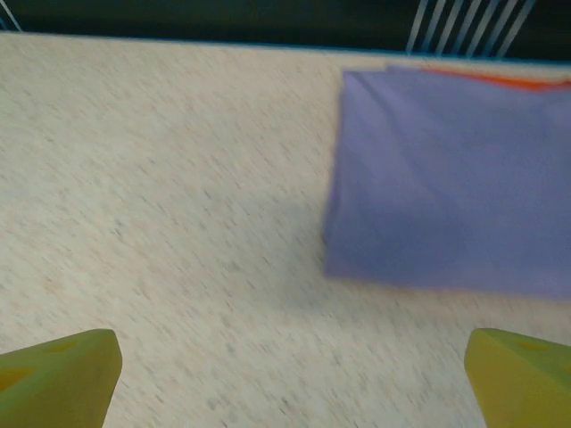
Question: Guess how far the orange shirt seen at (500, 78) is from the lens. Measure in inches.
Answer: roughly 13.8 in

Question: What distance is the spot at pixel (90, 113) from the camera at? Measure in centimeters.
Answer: roughly 36.2 cm

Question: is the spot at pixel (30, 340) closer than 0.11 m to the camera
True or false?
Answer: false

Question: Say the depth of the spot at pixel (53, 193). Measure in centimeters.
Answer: roughly 31.1 cm

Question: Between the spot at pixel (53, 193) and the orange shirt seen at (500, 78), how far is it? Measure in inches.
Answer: roughly 17.5 in

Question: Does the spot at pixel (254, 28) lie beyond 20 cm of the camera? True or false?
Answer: true

